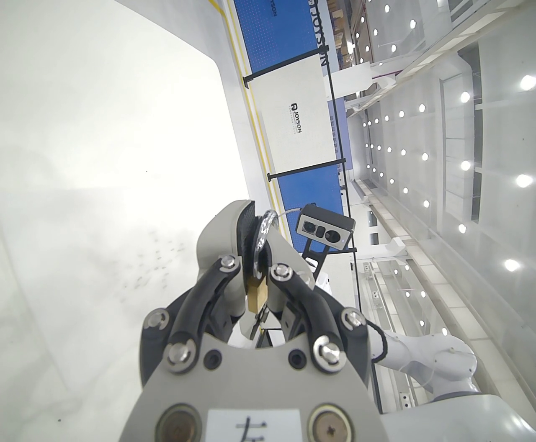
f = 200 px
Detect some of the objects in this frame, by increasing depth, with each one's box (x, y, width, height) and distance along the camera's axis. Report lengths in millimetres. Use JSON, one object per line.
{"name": "blue barrier panel", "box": [234, 0, 83, 73], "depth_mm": 2263}
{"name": "white barrier panel", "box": [249, 55, 87, 117], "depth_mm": 2511}
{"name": "blue barrier panel", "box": [277, 165, 66, 88], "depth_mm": 2858}

